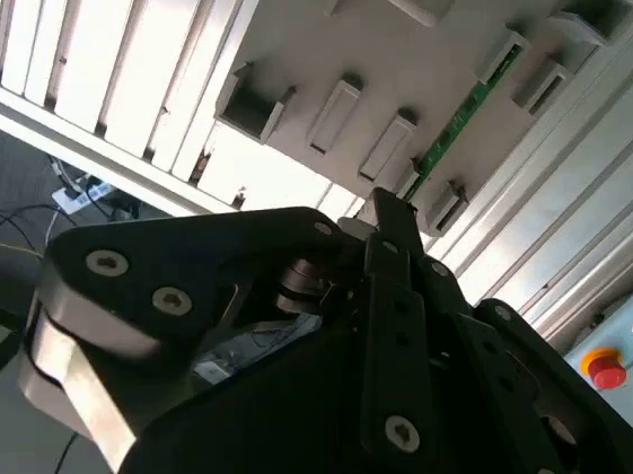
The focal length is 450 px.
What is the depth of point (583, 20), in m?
0.260
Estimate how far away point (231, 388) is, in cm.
6.8
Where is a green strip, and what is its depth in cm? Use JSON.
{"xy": [474, 99], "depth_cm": 30.9}
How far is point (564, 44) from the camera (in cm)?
30.1
